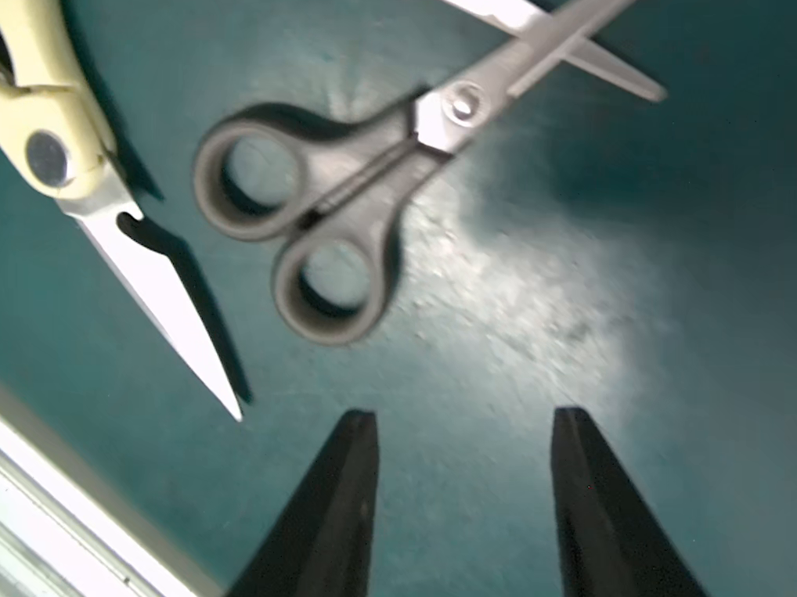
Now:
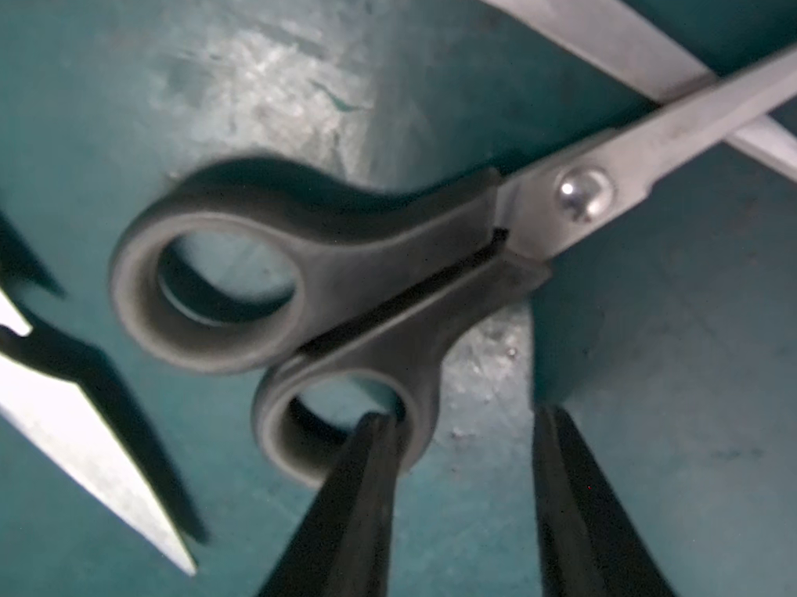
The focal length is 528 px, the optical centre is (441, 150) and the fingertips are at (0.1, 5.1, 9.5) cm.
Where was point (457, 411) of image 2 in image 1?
[416, 284]
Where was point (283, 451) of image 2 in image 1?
[292, 309]
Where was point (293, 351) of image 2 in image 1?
[297, 223]
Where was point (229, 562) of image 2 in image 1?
[266, 421]
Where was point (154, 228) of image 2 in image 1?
[217, 135]
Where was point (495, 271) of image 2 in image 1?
[420, 161]
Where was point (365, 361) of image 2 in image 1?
[342, 233]
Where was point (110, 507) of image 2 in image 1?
[187, 362]
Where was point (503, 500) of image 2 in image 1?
[455, 364]
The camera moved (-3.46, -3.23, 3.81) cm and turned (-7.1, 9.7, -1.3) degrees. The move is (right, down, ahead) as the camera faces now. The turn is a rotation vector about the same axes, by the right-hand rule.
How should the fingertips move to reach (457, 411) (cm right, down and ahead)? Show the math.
In image 1: (416, 284)
Lens distortion: small
Corrected for the turn = (416, 284) rotated by (7.1, -9.7, 1.3) degrees = (324, 217)
Parallax in y = 217 − 411 = -194 px
Pixels from centre = 217 − 150 = 67 px
Depth = (focal length × move down − pixels from centre × move ahead) / parallax = (528 × (-3.23) − 67 × 3.81) / (-194) = (-1705.44 − 255.27) / (-194) = -1960.71 / (-194) = 10.1 cm
Right of the camera ≈ 0.3 cm
Down from the camera ≈ 4.7 cm
From the fingertips = (right, down, depth) − fingertips = (0.3, 4.7, 10.1) − (0.1, 5.1, 9.5) = (0.2, -0.4, 0.6) cm
Would closing now pinch that exact spot? maybe
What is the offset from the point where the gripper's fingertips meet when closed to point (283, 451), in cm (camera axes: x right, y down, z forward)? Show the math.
In image 1: (292, 309)
Lens distortion: small
Corrected for the turn = (292, 309) rotated by (7.1, -9.7, 1.3) degrees = (193, 243)
Parallax in y = 243 − 451 = -208 px
Pixels from centre = 243 − 150 = 93 px
Depth = (focal length × move down − pixels from centre × move ahead) / parallax = (528 × (-3.23) − 93 × 3.81) / (-208) = (-1705.44 − 354.33) / (-208) = -2059.77 / (-208) = 9.9 cm
Right of the camera ≈ -3.0 cm
Down from the camera ≈ 5.3 cm
From the fingertips = (right, down, depth) − fingertips = (-3.0, 5.3, 9.9) − (0.1, 5.1, 9.5) = (-3.1, 0.2, 0.4) cm
Would closing now pinch that exact spot? maybe
